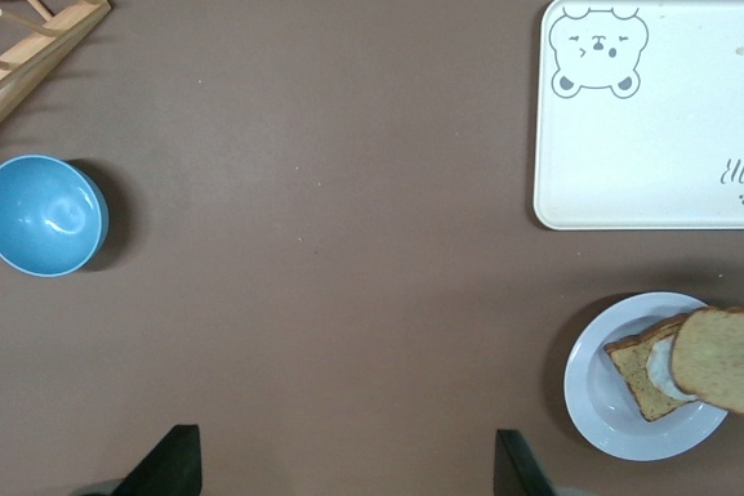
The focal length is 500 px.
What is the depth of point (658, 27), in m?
0.573
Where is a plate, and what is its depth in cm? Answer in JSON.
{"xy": [604, 411], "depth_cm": 63.2}
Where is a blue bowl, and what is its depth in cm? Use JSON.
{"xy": [43, 208], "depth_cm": 58.4}
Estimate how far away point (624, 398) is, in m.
0.636
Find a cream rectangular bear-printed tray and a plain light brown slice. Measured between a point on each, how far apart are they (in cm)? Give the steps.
Cream rectangular bear-printed tray: pixel (664, 94), depth ≈ 58.6 cm
Plain light brown slice: pixel (730, 353), depth ≈ 51.7 cm
Difference in the image plane ≈ 29.6 cm
Depth difference = 58.6 - 51.7 = 6.9 cm
Distance = sqrt(difference in the image plane^2 + depth difference^2) = sqrt(29.6^2 + 6.9^2) = 30.4 cm
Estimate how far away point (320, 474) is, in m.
0.658
